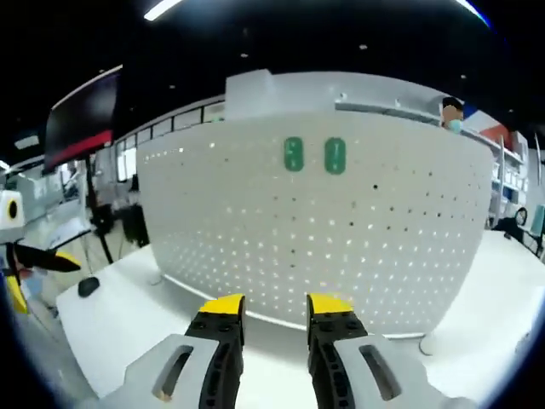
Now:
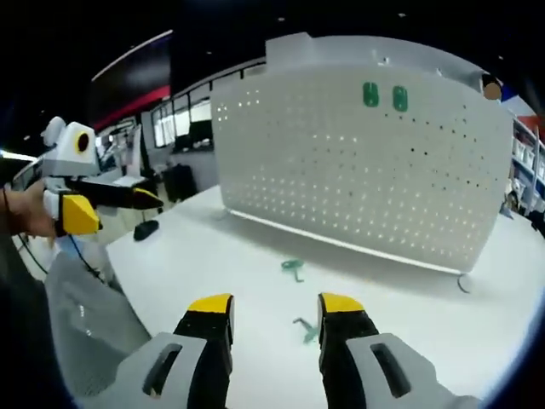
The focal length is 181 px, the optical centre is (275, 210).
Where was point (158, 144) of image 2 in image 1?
[120, 178]
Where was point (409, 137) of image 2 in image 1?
[345, 207]
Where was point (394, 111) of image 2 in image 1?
[327, 173]
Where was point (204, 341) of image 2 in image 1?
on the gripper
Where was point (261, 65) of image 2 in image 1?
[222, 103]
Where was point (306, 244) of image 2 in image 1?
hidden
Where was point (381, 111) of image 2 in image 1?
[307, 175]
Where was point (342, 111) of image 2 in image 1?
[259, 178]
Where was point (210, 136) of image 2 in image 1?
hidden
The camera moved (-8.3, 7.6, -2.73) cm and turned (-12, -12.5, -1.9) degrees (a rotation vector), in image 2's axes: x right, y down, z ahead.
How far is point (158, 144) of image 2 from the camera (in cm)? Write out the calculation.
Same point in image 1: (120, 178)
Lens distortion: too large to triangulate
Depth by eye ≈ 456.3 cm
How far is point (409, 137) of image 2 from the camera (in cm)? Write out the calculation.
Same point in image 1: (345, 207)
Lens distortion: too large to triangulate
Depth by eye ≈ 21.9 cm
